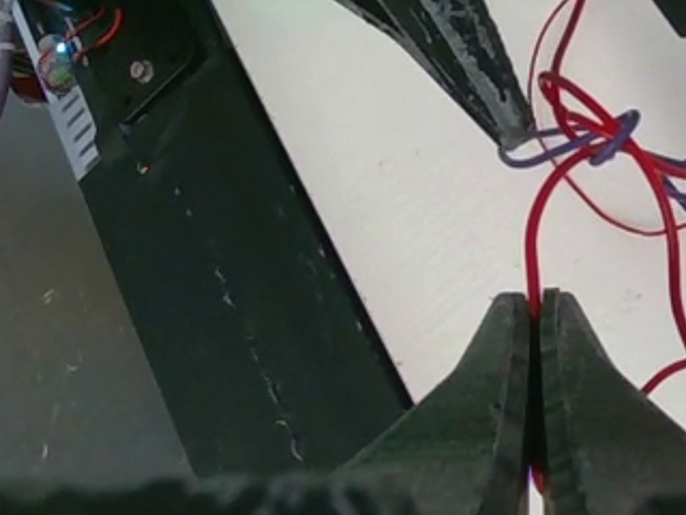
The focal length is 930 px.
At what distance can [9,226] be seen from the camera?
632 mm

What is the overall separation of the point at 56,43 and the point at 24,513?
1.974ft

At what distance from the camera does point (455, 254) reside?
0.440m

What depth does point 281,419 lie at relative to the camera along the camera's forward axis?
492 millimetres

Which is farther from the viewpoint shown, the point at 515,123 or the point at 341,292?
the point at 341,292

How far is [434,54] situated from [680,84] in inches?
10.60

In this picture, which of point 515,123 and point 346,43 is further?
point 346,43

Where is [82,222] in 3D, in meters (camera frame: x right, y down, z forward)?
(-0.149, -0.022, 0.593)

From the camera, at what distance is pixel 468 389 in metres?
0.101

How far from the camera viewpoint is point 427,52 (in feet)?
0.495

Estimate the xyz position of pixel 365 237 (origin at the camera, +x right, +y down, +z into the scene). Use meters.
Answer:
(0.013, -0.010, 0.471)

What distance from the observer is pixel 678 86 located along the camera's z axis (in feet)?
1.250

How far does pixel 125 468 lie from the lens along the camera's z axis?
55.4cm

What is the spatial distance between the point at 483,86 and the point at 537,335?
1.79 inches

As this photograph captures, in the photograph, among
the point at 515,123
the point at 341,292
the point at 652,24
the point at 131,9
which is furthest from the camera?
the point at 131,9

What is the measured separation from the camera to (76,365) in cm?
58.4

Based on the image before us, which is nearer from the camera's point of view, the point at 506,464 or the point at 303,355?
the point at 506,464

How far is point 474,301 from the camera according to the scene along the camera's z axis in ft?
1.416

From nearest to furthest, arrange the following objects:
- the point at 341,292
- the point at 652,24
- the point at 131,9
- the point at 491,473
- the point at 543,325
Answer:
the point at 491,473 < the point at 543,325 < the point at 652,24 < the point at 341,292 < the point at 131,9

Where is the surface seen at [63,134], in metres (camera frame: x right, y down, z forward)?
(-0.166, -0.077, 0.611)

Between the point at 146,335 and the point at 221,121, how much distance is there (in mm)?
126

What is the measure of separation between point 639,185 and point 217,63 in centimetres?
26.2

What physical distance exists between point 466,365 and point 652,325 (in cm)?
29.3
